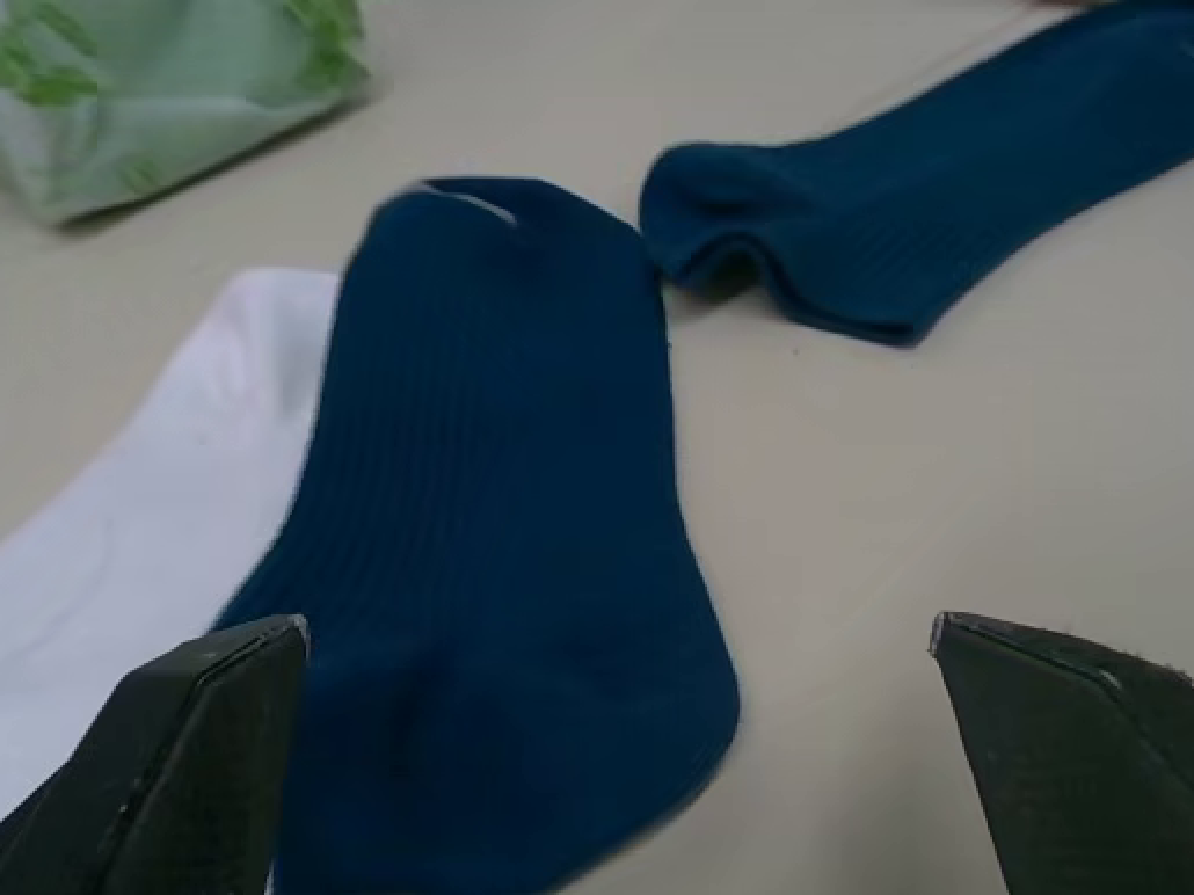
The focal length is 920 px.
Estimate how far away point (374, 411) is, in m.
0.20
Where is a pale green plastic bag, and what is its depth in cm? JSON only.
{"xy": [91, 103], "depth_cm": 31.6}
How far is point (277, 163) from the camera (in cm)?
37.1
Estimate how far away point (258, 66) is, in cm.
34.4
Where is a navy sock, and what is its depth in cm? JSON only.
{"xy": [525, 689], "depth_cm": 14.5}
